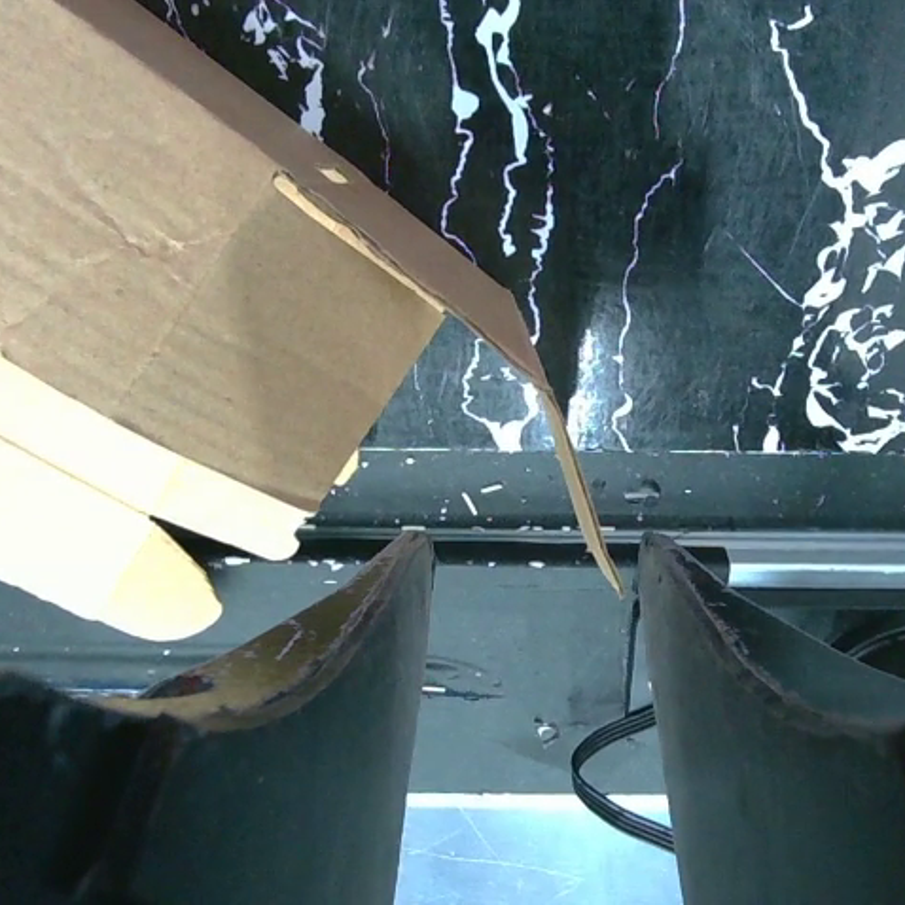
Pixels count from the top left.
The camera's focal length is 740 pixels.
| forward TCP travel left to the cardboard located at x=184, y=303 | 0.6 inches |
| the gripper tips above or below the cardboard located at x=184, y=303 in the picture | below |
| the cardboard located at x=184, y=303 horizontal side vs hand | left |
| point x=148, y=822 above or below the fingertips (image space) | below |
